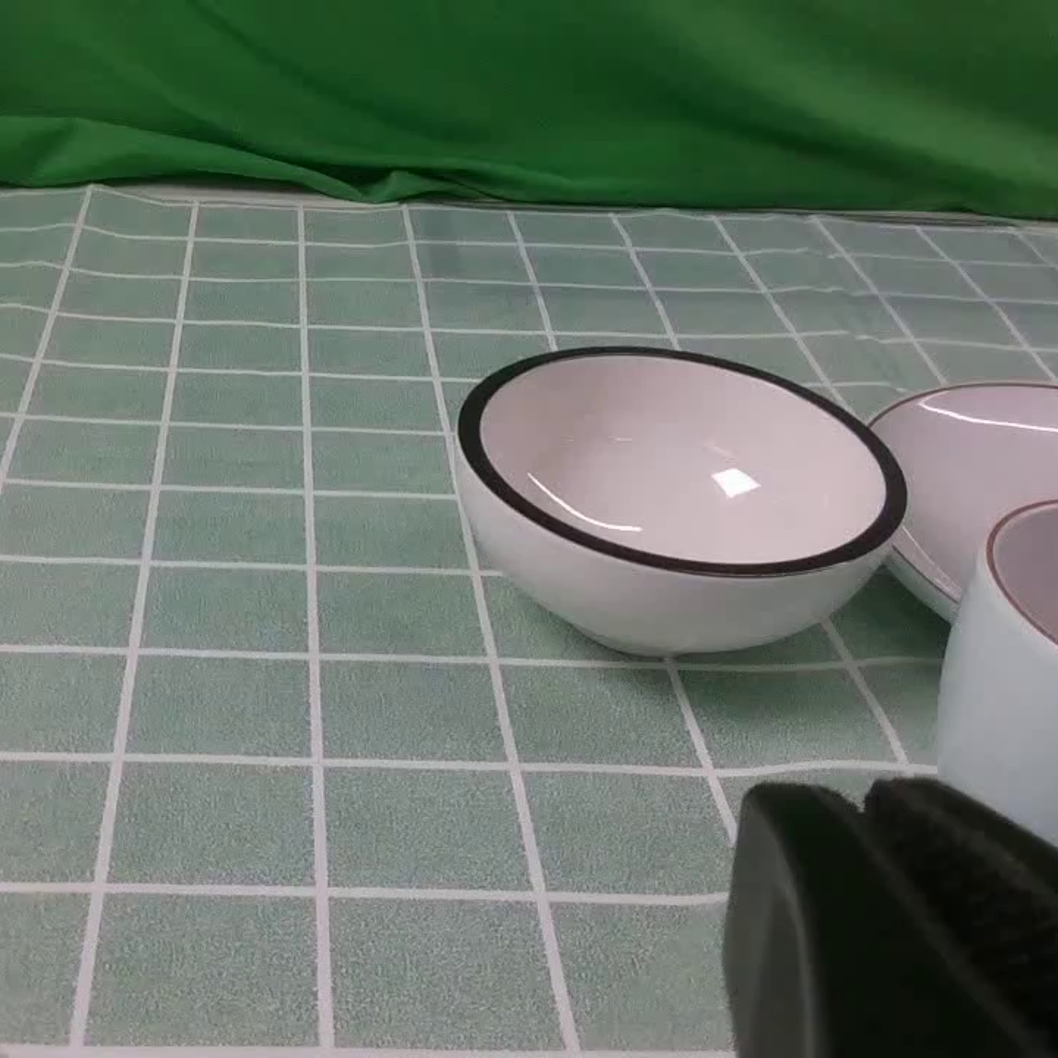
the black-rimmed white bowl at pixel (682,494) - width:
11 cm
